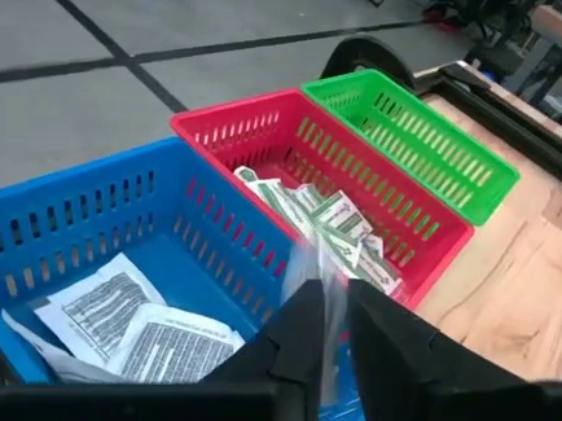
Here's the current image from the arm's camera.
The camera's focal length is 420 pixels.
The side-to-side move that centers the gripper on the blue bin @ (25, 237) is 12cm to the left.
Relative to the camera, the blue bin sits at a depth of 17cm.
